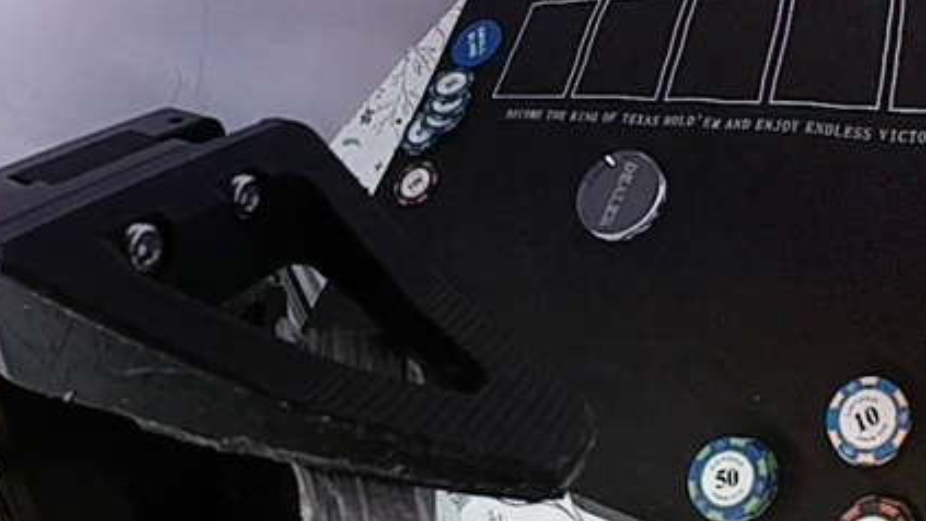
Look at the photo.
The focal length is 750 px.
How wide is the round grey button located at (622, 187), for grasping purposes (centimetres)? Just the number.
6.0
